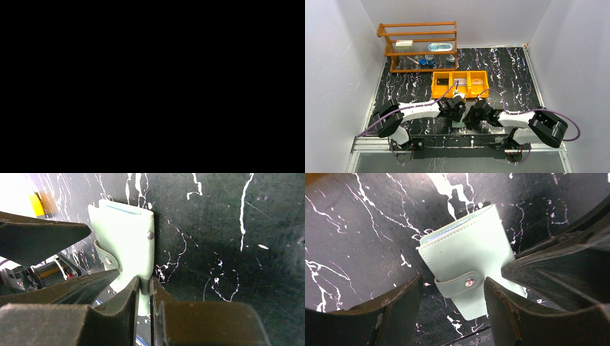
Q: camera to the holder located at column 466, row 255 distance pls
(in mm) No need to be exact. Reply in plain English.
A: The camera is separated from the holder located at column 466, row 255 by 144 mm.
Q: Is it the spot at pixel column 455, row 197 or the spot at pixel column 594, row 304 that's farther from the camera? Reply in plain English.
A: Of the spot at pixel column 455, row 197 and the spot at pixel column 594, row 304, the more remote from the camera is the spot at pixel column 455, row 197.
Q: Which would the camera see as farther away: the spot at pixel column 496, row 201 or the spot at pixel column 589, row 221? Reply in plain English.
A: In this photo, of the spot at pixel column 496, row 201 and the spot at pixel column 589, row 221, the more distant one is the spot at pixel column 496, row 201.
Q: Need to know if the spot at pixel column 407, row 325 is further from the camera than the spot at pixel column 366, row 201.
A: No.
